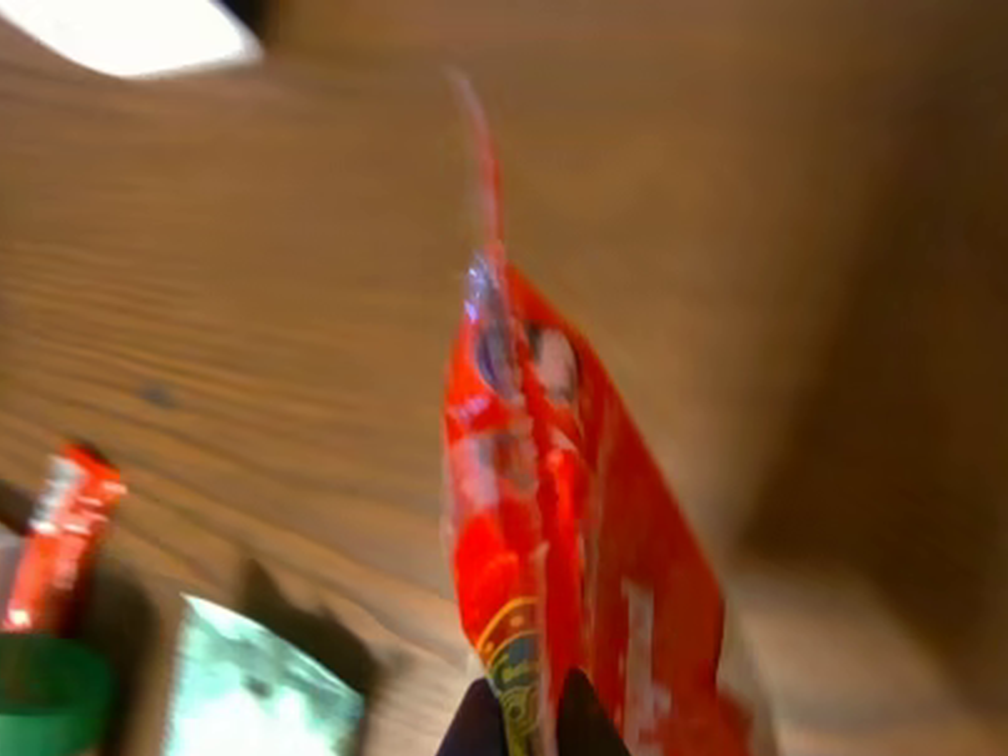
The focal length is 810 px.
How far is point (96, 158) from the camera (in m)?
0.353
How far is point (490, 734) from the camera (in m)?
0.077
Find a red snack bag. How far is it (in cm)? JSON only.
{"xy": [83, 490], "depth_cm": 35.1}
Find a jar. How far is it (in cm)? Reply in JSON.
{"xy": [11, 712], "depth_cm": 30.0}
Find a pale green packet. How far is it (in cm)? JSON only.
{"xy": [265, 714], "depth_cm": 28.5}
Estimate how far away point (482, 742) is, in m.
0.076
